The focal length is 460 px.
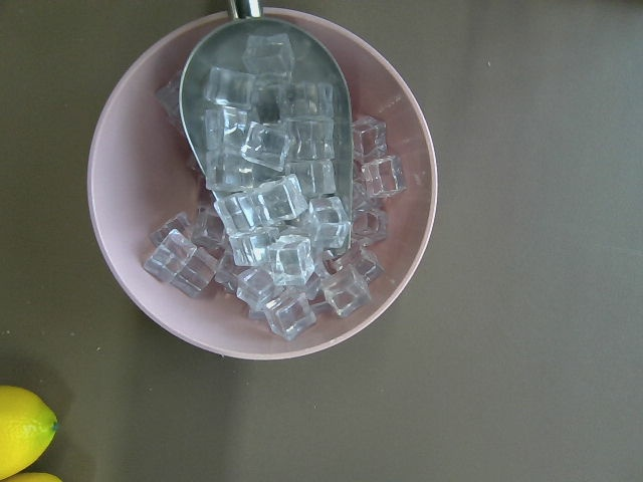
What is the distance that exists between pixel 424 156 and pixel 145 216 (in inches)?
7.34

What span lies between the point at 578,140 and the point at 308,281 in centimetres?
24.0

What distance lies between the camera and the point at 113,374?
1.226 ft

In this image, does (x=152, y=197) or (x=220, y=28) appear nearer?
(x=220, y=28)

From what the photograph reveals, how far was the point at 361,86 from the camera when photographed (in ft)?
0.96

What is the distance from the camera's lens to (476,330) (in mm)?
369

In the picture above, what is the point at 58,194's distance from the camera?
365mm

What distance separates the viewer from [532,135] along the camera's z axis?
1.177 feet

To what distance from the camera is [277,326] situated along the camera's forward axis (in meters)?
0.29

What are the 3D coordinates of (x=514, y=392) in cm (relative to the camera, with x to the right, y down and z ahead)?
(15.4, 12.2, 37.2)

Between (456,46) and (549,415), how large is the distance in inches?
11.81

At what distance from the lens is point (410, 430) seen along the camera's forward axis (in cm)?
37.5

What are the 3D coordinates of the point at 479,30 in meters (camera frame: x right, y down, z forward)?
(0.120, -0.160, 0.354)

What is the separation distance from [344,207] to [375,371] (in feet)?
0.52

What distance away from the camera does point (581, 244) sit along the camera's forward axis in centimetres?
36.4

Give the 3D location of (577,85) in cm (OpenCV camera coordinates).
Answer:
(19.5, -11.8, 35.6)

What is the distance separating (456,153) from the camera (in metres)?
0.36

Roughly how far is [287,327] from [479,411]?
7.45 inches

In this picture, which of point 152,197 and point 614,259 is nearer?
point 152,197

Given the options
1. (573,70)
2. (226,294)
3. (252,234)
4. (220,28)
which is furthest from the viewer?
(573,70)

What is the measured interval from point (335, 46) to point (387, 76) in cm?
3.5

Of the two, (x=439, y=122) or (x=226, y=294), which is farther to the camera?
(x=439, y=122)

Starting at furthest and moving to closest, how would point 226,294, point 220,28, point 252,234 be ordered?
point 226,294 → point 252,234 → point 220,28
